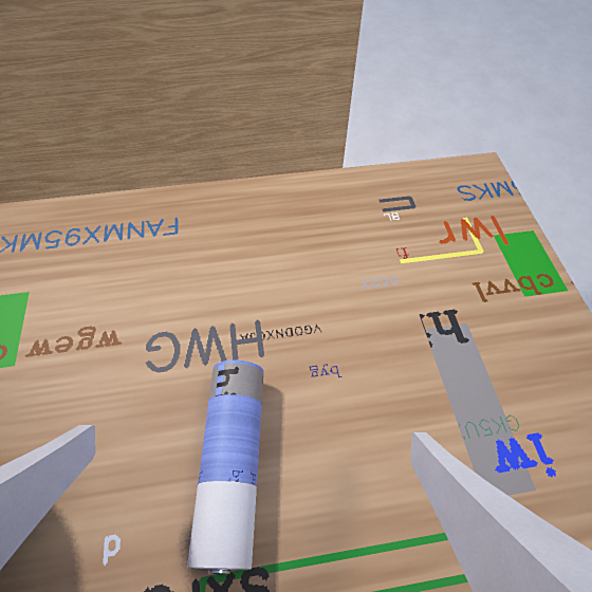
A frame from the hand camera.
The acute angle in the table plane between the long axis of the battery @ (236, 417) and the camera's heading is 0 deg.
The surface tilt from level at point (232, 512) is 21 deg.
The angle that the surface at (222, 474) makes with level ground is 4 deg.
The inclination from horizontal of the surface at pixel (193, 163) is 90 deg.
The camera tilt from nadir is 32 deg.
